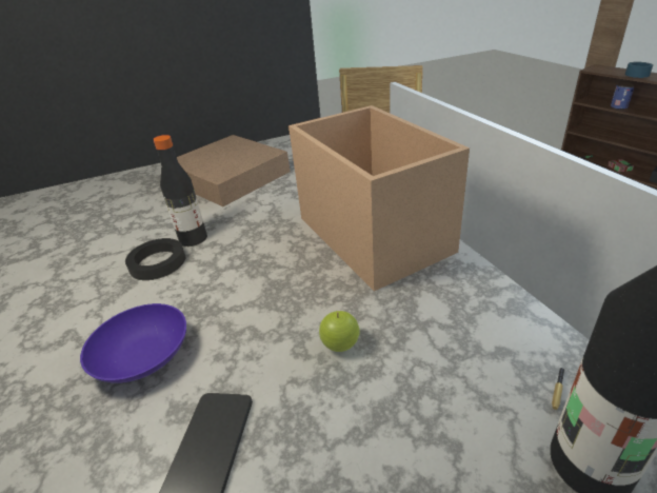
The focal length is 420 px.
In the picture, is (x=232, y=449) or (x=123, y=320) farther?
(x=123, y=320)

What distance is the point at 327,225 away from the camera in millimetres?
845

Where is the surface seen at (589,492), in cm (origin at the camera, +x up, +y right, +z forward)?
(-26.3, 28.0, 45.2)

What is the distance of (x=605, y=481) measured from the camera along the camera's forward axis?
430mm

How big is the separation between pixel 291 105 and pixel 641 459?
1244 mm

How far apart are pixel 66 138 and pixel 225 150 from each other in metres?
0.420

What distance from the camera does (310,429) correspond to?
0.556m

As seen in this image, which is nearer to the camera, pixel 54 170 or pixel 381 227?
pixel 381 227

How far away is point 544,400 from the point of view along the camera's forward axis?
1.818ft

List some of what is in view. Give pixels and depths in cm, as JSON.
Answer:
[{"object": "box", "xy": [233, 169], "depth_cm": 107.6}, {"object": "bottle", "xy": [179, 196], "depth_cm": 85.0}, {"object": "bowl", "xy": [134, 343], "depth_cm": 70.0}]

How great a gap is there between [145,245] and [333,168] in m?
0.436

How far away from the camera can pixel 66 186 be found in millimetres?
1210

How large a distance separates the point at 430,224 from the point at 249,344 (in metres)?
0.366

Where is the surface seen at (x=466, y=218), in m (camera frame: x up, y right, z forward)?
(0.089, 0.436, 1.308)

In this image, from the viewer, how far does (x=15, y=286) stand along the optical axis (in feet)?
2.817

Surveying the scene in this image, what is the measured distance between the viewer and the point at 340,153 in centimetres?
92.6

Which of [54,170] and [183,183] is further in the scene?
[54,170]

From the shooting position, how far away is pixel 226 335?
2.303 feet
